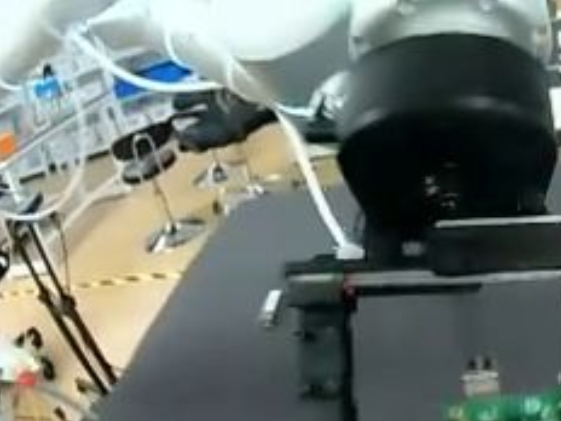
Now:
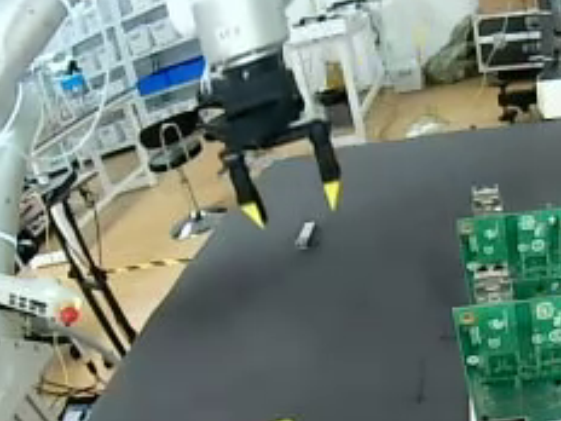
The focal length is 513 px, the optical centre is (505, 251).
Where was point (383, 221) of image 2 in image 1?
hidden
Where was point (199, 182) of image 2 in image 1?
[173, 192]
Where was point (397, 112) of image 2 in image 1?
hidden
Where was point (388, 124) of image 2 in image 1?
hidden
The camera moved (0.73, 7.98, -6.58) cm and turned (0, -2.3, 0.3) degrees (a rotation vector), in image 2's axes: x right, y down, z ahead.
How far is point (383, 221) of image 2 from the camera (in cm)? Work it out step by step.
Same point in image 1: hidden, so can't triangulate
Depth: about 59.7 cm
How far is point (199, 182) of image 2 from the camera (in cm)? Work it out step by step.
Same point in image 1: (173, 192)
Lens distortion: too large to triangulate
Depth: about 300.7 cm
